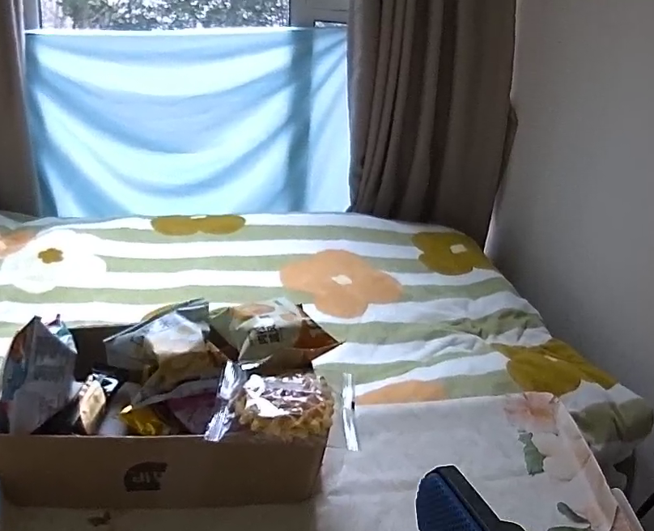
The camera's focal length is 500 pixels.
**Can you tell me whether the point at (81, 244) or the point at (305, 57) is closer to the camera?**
point at (81, 244)

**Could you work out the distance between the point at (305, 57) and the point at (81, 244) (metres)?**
0.97

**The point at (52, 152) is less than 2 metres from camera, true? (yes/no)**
yes

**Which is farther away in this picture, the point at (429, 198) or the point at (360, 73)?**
point at (429, 198)

